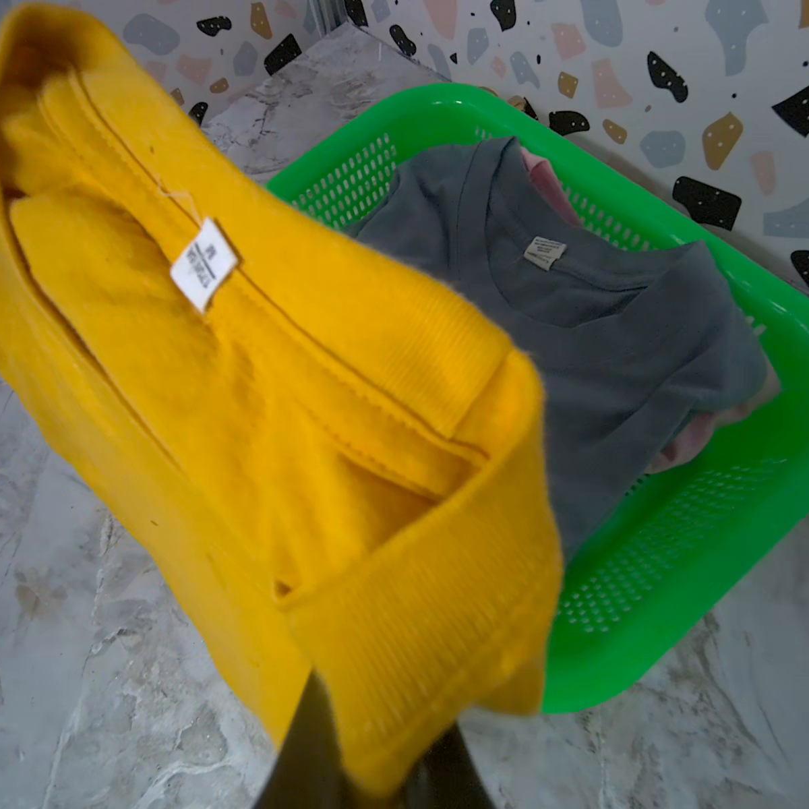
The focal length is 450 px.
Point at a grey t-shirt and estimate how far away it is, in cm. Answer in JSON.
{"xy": [630, 327], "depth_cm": 25.6}
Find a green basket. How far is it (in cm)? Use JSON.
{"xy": [702, 518], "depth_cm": 24.2}
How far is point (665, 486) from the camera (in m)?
0.302
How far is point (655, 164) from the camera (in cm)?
40.6
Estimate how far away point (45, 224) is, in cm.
11.5
